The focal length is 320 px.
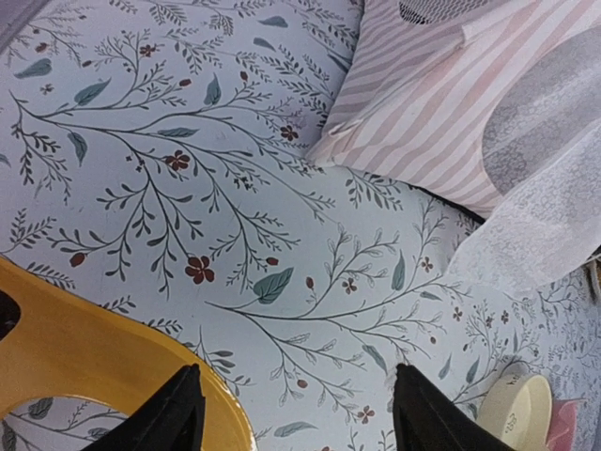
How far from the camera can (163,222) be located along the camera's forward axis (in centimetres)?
19.3

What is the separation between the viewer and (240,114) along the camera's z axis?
236mm

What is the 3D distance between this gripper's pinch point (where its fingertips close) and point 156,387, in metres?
0.116

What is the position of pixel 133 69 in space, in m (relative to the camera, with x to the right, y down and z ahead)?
(-0.128, -0.119, 0.209)

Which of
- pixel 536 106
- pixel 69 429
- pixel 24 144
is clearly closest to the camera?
pixel 69 429

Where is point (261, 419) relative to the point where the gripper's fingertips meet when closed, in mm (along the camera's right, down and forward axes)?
(-24, 79, 89)

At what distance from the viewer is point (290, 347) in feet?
0.670

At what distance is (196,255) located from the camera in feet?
0.645

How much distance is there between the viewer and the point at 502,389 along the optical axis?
25.6 centimetres

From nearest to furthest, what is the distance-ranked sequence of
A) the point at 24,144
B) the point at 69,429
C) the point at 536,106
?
the point at 69,429 → the point at 24,144 → the point at 536,106

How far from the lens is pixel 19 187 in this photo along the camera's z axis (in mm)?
156

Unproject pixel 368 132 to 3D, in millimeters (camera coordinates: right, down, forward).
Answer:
(49, -61, 211)

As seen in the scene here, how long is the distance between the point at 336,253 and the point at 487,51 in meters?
0.173

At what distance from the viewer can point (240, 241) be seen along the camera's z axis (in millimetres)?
210

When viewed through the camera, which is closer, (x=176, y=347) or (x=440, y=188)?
(x=176, y=347)

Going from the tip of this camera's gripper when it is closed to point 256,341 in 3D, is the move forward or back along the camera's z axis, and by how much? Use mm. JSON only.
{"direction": "forward", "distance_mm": 103}

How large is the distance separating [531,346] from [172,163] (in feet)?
1.485

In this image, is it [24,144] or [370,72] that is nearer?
[24,144]

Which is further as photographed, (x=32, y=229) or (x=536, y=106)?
(x=536, y=106)

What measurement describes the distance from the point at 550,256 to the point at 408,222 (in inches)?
7.06

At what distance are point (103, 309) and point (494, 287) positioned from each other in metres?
0.366

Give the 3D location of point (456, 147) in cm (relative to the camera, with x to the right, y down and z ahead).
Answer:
(11.6, -5.4, 21.0)

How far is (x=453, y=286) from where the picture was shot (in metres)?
0.279

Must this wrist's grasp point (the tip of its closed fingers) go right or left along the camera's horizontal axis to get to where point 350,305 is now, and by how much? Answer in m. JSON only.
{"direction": "right", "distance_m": 0.039}

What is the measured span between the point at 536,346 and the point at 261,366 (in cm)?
37.6

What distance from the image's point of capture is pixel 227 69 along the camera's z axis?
242 millimetres

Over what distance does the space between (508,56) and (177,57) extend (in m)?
0.241
